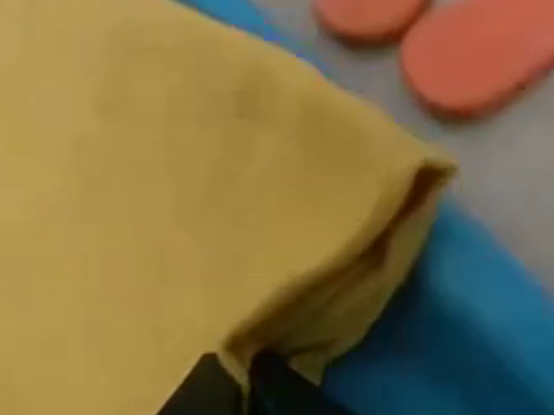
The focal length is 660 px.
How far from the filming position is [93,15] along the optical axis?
0.463ft

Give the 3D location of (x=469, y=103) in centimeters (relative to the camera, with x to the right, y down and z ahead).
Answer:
(3.1, -1.7, 12.0)

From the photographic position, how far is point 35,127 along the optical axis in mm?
147

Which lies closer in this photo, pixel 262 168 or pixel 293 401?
pixel 293 401

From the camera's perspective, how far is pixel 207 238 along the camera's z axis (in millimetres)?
119

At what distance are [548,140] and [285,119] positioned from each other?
0.042 metres

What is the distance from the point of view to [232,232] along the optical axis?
116 mm

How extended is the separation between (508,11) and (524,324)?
5.8 centimetres

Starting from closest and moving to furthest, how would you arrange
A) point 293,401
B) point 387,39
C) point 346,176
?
point 293,401 → point 346,176 → point 387,39

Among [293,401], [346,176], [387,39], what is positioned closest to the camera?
[293,401]

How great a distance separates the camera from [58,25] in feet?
0.481

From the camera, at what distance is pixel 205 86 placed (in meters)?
0.122

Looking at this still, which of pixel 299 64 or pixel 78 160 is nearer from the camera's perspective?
pixel 299 64

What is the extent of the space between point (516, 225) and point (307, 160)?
1.38 inches

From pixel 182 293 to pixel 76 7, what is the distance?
7.0cm

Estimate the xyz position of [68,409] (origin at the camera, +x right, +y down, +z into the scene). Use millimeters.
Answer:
(-42, 41, 127)

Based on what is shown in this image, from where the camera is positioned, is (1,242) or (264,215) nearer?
(264,215)

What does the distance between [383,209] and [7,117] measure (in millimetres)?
96

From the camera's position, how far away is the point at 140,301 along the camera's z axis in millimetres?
125

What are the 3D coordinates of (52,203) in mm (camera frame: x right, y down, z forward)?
(-50, -1, 141)

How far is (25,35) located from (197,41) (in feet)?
0.176

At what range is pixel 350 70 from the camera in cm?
13.2

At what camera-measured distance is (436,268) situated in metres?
0.096
